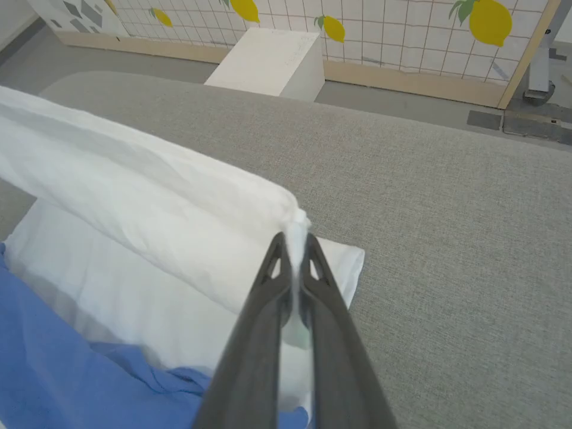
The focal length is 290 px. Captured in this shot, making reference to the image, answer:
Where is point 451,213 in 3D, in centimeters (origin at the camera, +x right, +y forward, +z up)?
(13.0, 22.9, 0.1)

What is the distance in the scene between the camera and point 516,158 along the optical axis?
257mm

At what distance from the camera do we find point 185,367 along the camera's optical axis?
199 millimetres

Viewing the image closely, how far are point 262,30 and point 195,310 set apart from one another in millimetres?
858

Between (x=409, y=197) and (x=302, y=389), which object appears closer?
(x=302, y=389)

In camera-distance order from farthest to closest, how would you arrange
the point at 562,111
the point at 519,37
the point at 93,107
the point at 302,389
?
the point at 562,111 → the point at 519,37 → the point at 93,107 → the point at 302,389

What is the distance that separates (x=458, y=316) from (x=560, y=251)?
0.091m

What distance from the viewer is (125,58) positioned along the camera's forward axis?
1.235 metres

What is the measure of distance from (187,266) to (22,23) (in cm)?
228.1

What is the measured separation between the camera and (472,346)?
0.180 m

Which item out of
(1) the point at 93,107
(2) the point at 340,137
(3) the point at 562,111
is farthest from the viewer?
(3) the point at 562,111

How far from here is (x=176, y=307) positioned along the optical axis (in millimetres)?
229

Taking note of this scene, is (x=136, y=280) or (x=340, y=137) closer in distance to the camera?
(x=136, y=280)

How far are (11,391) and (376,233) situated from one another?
11.25 inches

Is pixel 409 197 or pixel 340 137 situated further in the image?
pixel 340 137

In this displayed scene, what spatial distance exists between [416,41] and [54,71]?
1.584 m

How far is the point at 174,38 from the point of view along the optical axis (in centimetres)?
103.7

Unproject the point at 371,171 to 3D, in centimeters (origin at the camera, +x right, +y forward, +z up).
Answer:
(7.7, 26.3, 3.8)

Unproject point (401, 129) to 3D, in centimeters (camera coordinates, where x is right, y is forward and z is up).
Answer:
(11.8, 29.6, 8.6)

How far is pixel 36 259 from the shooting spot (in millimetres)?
283

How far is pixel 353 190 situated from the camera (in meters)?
0.254

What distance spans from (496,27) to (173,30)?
37.81 inches

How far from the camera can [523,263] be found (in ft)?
0.657
